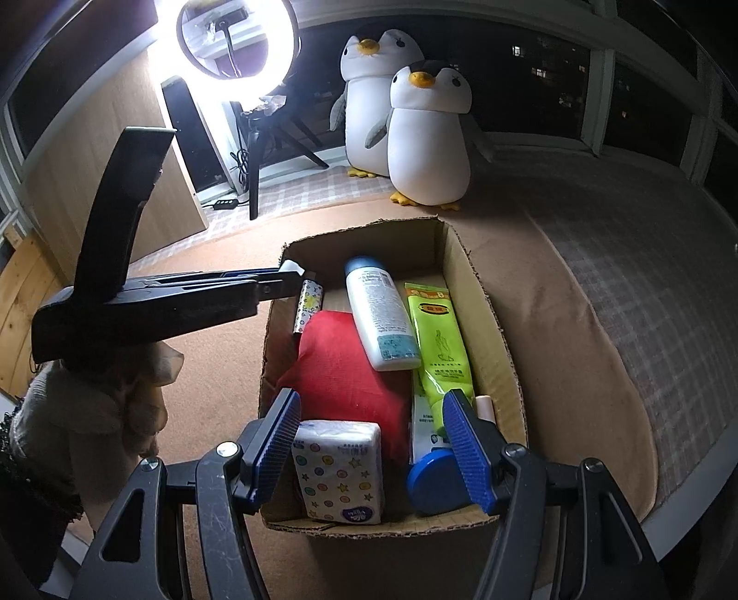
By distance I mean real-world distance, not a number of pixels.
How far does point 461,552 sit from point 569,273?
0.323 m

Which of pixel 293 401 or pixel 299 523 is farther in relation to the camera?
pixel 299 523

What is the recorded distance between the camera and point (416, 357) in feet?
0.666

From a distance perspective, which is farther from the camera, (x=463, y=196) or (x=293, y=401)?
(x=463, y=196)

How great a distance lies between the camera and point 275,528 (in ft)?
0.435

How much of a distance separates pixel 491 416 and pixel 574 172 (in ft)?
1.894

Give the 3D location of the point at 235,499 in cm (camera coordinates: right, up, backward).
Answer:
(-3.7, -4.9, -6.0)

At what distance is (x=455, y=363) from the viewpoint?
21.4 cm

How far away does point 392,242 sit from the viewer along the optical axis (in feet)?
0.957

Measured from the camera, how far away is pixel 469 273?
0.770ft

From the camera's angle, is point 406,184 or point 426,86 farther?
point 406,184

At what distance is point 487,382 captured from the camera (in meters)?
0.207

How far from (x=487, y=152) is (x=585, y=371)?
289 millimetres

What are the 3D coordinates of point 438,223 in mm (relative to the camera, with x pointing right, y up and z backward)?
(69, 98, -271)

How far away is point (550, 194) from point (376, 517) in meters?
0.526

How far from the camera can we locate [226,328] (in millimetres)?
317

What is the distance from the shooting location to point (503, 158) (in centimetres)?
47.8
